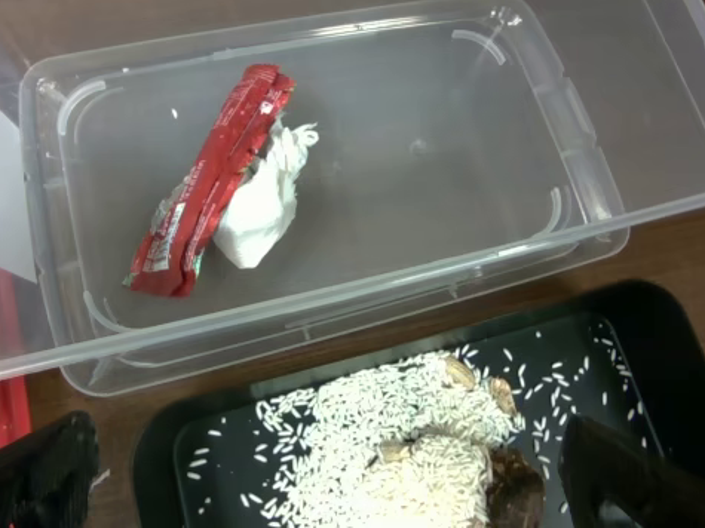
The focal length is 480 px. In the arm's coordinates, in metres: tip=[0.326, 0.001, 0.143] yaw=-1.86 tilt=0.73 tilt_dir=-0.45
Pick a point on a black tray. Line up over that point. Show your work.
Black tray: pixel (624, 322)
Where the gripper would land: (283, 416)
Offset right in the image ≈ 0.184 m
Offset up in the image ≈ 0.051 m
Image right, in the arm's axes = (cos(yaw), sin(yaw)) = (cos(-1.86), sin(-1.86)) = (-0.285, -0.958)
Image up, in the arm's axes = (-sin(yaw), cos(yaw)) = (0.958, -0.285)
Move = offset right · image right + offset up · image up = 0.184 · (-0.285, -0.958) + 0.051 · (0.958, -0.285) = (-0.004, -0.191) m
Goal = tip + move = (0.326, 0.001) + (-0.004, -0.191) = (0.322, -0.190) m
Distance to move = √((-0.004)² + (-0.191)²) = 0.191 m
Lined up before the move (within 0.02 m)? 0.191 ≥ 0.02, so no
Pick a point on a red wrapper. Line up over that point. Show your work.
Red wrapper: pixel (186, 221)
Where the gripper would land: (283, 416)
Offset right in the image ≈ -0.049 m
Offset up in the image ≈ 0.083 m
Image right, in the arm's axes = (cos(yaw), sin(yaw)) = (cos(-1.86), sin(-1.86)) = (-0.285, -0.958)
Image up, in the arm's axes = (-sin(yaw), cos(yaw)) = (0.958, -0.285)
Move = offset right · image right + offset up · image up = -0.049 · (-0.285, -0.958) + 0.083 · (0.958, -0.285) = (0.093, 0.023) m
Goal = tip + move = (0.326, 0.001) + (0.093, 0.023) = (0.419, 0.024) m
Distance to move = √(0.093² + 0.023²) = 0.096 m
Lined up before the move (within 0.02 m)? 0.096 ≥ 0.02, so no
